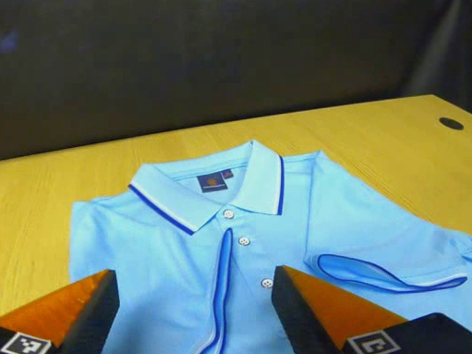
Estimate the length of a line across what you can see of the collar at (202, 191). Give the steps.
True size ≈ 14.1 cm
Edge pixels: (147, 203), (282, 174)
Size in the image = √((282 - 147)² + (203 - 174)²) = 138 px
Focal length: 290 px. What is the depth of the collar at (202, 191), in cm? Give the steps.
Distance = focal length × true size / size in the image = 290 × 14.1 / 138 = 29.6 cm
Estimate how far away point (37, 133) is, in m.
0.360
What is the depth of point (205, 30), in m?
0.339
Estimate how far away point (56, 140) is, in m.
0.376
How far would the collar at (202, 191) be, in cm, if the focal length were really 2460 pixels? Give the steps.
Distance = focal length × true size / size in the image = 2460 × 14.1 / 138 = 251.3 cm
